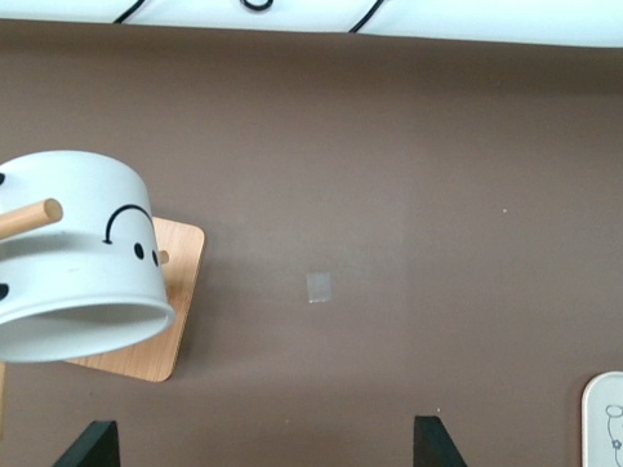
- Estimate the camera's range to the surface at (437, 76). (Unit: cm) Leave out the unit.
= 56.2
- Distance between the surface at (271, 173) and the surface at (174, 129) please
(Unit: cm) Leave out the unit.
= 11.6
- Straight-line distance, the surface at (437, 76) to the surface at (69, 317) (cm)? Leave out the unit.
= 45.3
